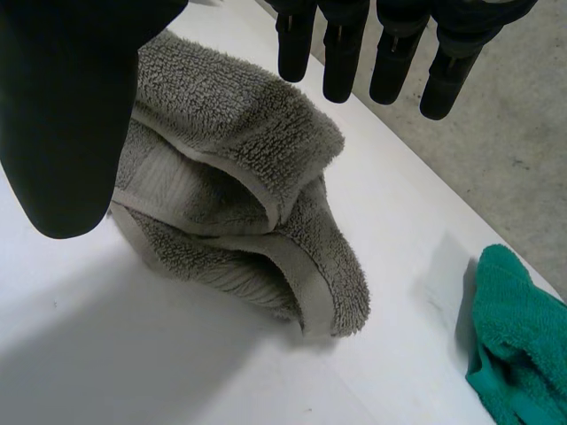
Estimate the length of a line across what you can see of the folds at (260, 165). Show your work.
Physical span ≈ 11.6 cm
Opposite edges: (210, 286), (294, 88)
Span in the image = √((294 − 210)² + (286 − 88)²) = 215 px
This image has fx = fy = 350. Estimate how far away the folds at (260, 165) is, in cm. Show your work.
Depth = focal length × physical span ÷ span in the image = 350 × 11.6 ÷ 215 = 18.9 cm
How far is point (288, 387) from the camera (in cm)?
18.7
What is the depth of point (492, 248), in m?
0.418
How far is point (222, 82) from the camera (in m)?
0.186
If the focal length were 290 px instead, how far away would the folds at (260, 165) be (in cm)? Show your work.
Depth = focal length × physical span ÷ span in the image = 290 × 11.6 ÷ 215 = 15.6 cm
